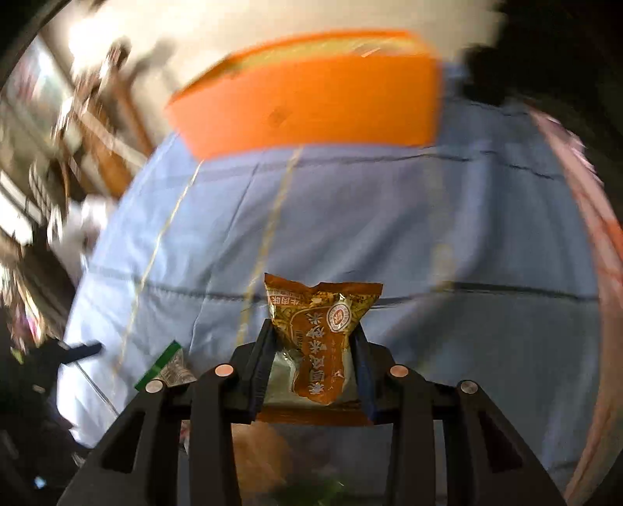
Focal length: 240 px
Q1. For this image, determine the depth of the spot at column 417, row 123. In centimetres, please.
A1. 20.7 cm.

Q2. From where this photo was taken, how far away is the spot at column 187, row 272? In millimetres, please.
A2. I'd say 237 mm.

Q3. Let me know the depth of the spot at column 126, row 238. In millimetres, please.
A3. 311 mm or so.

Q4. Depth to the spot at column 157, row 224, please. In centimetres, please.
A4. I'd say 29.4 cm.

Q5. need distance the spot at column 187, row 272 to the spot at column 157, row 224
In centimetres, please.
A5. Estimated: 12.3 cm.

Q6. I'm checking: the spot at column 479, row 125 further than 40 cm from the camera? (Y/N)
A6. N.

